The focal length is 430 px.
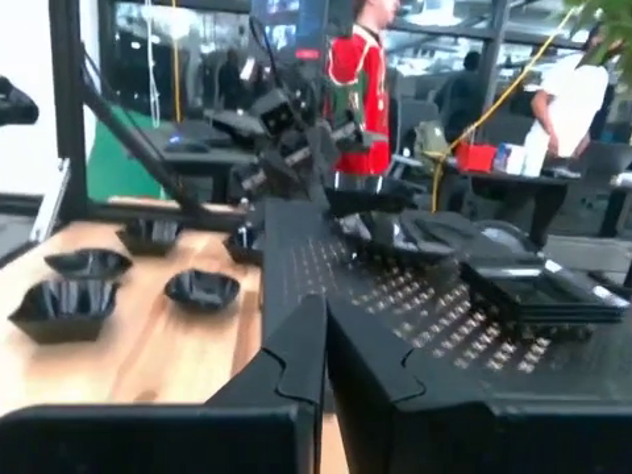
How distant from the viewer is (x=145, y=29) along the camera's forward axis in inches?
126.59

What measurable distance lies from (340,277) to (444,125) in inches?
132.34

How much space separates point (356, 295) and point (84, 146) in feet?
2.07

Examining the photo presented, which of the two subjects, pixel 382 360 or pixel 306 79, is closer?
pixel 382 360

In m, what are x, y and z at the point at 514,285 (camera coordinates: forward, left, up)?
(0.241, -0.109, -0.027)

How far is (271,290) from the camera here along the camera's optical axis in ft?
0.81

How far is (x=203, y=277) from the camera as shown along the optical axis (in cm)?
51.9

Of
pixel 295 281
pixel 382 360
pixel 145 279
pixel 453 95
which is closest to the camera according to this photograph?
pixel 382 360

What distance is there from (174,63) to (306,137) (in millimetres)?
3150

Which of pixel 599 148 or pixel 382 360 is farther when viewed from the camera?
pixel 599 148

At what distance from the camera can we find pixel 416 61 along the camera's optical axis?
3.35 m

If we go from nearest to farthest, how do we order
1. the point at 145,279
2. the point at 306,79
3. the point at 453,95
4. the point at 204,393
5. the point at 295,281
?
the point at 295,281, the point at 204,393, the point at 145,279, the point at 306,79, the point at 453,95

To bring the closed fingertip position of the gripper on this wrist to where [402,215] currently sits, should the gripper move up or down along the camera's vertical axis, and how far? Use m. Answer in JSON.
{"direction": "up", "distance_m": 0.036}

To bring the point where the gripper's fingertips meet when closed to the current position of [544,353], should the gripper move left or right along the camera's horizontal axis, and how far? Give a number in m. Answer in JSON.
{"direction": "right", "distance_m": 0.109}

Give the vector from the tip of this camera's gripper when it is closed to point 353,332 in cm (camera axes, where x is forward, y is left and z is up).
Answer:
(-2.8, -0.4, 0.1)

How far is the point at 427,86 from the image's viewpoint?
3.38 metres

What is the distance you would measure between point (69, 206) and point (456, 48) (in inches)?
129.82

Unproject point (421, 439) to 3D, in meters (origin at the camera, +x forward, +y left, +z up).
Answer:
(0.049, -0.012, -0.023)

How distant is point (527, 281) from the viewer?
0.25m

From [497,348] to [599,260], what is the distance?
3494 mm

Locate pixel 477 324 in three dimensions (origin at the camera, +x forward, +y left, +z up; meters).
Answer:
(0.238, -0.087, -0.048)

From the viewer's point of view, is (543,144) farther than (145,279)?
Yes

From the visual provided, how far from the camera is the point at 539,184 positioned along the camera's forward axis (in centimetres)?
255.8

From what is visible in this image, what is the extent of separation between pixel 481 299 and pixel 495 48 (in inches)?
140.98

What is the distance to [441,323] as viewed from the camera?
235 millimetres

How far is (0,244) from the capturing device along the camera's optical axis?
1.941 feet

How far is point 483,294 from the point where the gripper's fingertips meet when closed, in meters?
0.16
